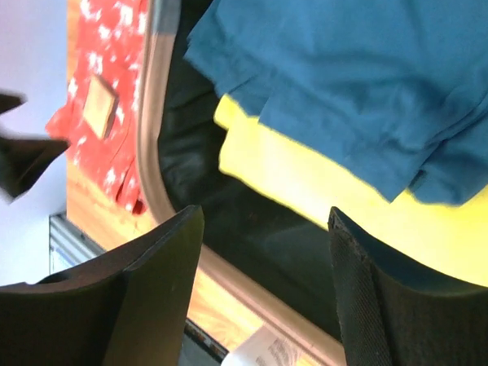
In an unaltered print of this photo, which half, left or right, should you tell a friend to check for the part of the red garment at 110,44? Left
A person stands in front of the camera, facing it. Which of their hands, right or left, is nearer to the red garment at 110,44? Right
